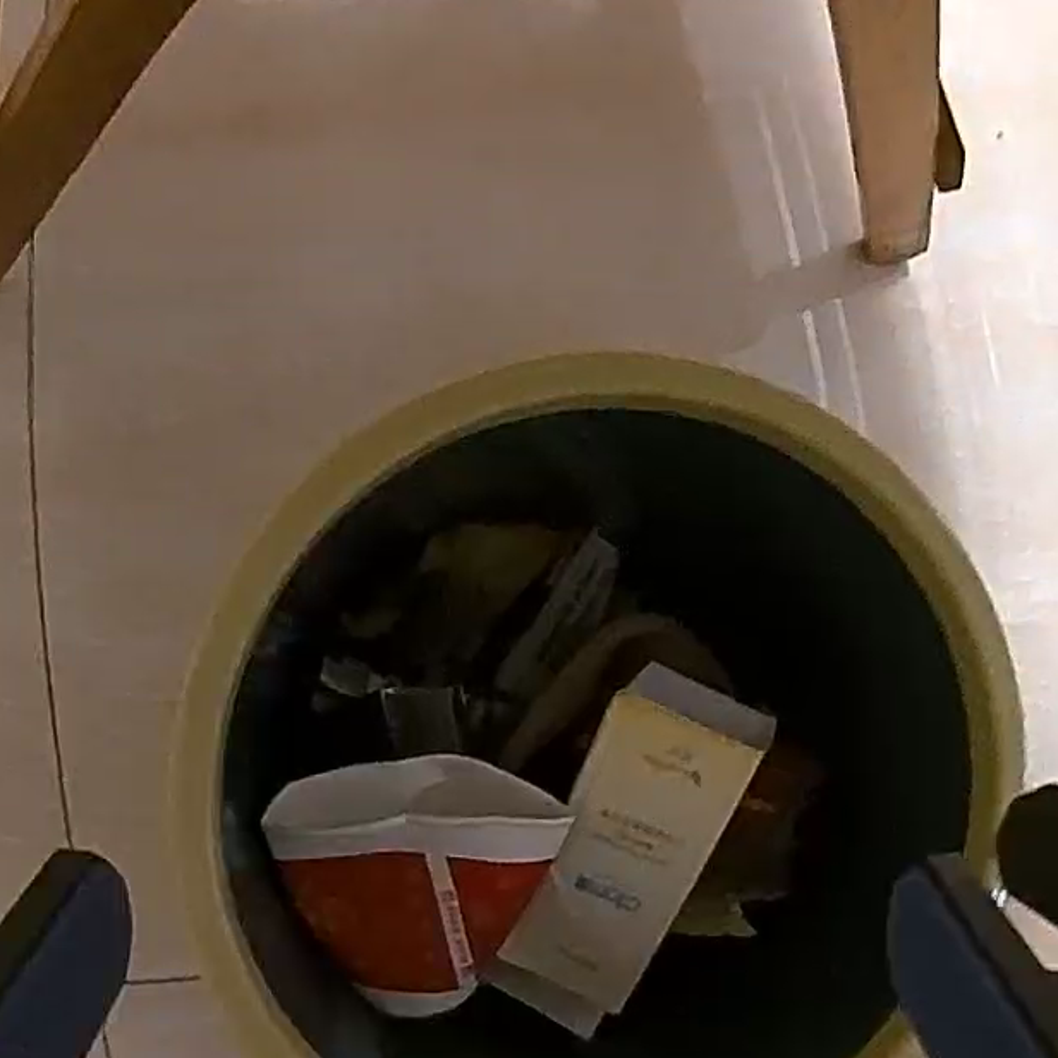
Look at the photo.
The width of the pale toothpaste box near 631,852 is 0.049m.
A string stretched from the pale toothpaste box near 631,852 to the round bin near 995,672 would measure 0.144m.
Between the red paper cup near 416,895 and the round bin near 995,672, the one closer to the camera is the round bin.
